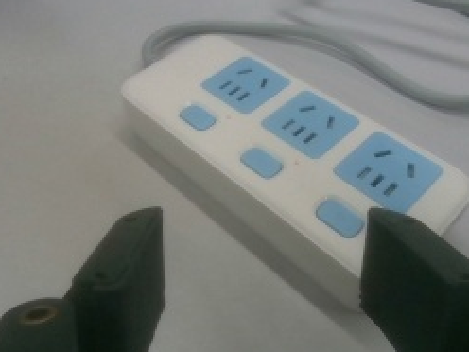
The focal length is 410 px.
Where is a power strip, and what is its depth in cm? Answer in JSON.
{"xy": [297, 161], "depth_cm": 17.8}
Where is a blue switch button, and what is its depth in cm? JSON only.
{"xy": [341, 218], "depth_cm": 16.1}
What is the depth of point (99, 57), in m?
0.277
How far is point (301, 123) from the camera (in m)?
0.191
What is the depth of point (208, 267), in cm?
18.5
